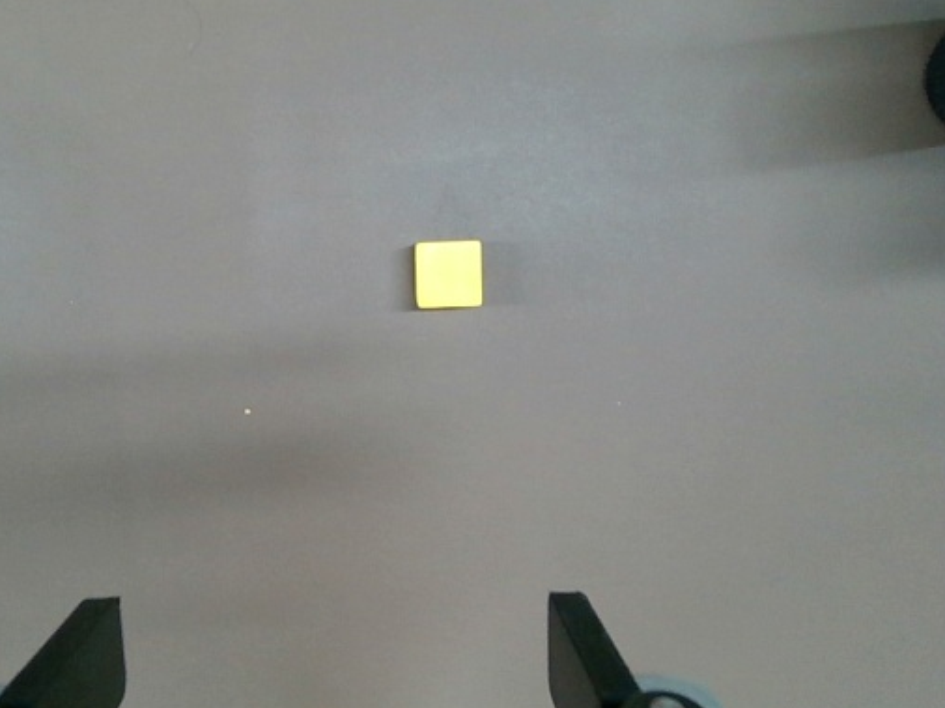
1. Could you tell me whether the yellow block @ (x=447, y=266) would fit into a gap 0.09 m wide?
Yes.
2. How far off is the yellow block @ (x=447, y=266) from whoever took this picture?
0.56 m.
